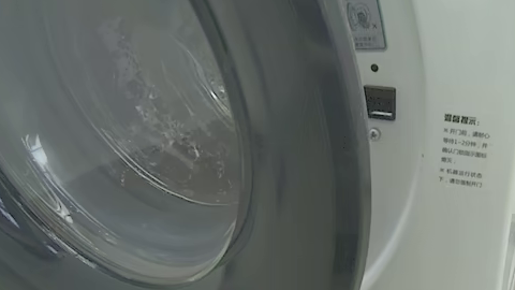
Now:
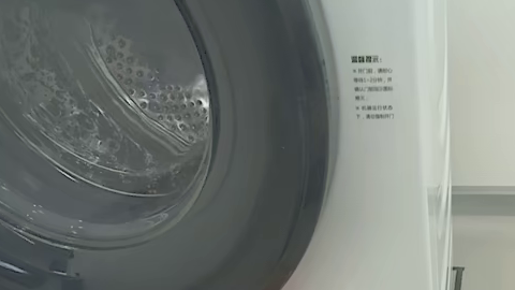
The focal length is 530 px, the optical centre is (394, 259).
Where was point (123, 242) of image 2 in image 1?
[171, 258]
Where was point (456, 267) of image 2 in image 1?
out of view
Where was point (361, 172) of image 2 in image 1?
[432, 236]
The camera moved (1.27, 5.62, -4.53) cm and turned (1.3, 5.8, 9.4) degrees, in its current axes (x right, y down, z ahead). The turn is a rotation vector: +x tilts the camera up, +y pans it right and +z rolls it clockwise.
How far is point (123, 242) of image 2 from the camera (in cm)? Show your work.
Same point in image 1: (171, 258)
Lens distortion: small
Without the rotation = (171, 258) rotated by (-1.3, -5.8, -9.4) degrees = (109, 313)
Shift in y = 313 - 242 = 71 px
Pixels from centre = 313 - 259 = 54 px
Depth = (focal length × move down - pixels from centre × move ahead) / shift = (530 × 5.62 - 54 × (-4.53)) / 71 = (2978.6 - (-244.62)) / 71 = 3223.22 / 71 = 45.4 cm
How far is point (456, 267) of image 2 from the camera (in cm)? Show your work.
Same point in image 1: out of view, so can't triangulate
Depth by eye ≈ 93.7 cm
